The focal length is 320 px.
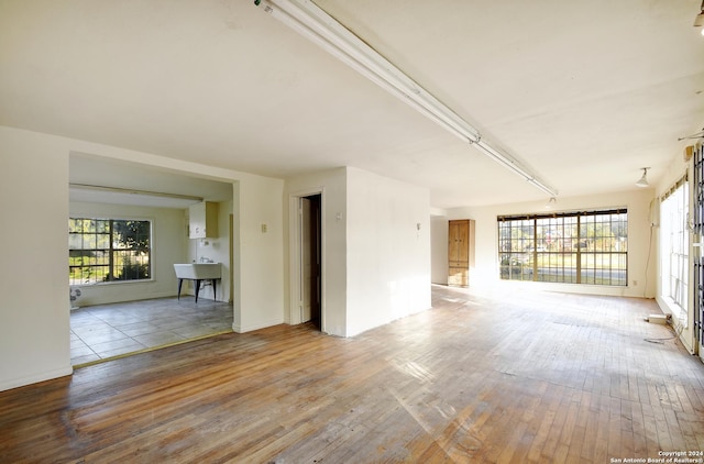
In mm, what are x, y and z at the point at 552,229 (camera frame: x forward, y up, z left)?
(8695, 75, -5496)

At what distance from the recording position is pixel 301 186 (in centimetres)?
515

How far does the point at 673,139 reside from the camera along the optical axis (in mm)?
3592

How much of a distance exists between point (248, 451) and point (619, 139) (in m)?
4.69

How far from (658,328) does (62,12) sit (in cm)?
732

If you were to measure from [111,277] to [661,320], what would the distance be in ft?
36.4

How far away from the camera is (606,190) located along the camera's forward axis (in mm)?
7332

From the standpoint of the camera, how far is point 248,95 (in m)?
2.38

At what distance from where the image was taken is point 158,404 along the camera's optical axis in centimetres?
269

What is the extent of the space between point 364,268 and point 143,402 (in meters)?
3.05

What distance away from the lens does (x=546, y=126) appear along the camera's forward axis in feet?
10.3

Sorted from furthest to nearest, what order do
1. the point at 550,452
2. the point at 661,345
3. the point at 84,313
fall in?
the point at 84,313 → the point at 661,345 → the point at 550,452

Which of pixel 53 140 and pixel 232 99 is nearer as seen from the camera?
pixel 232 99

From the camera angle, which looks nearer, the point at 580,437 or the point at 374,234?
the point at 580,437

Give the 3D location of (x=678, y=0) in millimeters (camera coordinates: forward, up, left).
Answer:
(1495, 1090, -1535)

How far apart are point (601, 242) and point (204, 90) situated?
30.8ft

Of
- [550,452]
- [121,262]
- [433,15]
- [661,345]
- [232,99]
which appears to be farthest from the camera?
[121,262]

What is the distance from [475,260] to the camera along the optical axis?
9820 mm

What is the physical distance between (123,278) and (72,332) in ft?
11.0

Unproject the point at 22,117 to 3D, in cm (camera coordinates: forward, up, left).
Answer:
(277, 100, 287)

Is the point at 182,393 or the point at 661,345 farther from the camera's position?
the point at 661,345

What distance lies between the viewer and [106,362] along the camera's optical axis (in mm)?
3650

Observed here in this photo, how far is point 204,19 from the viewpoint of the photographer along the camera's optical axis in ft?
5.20
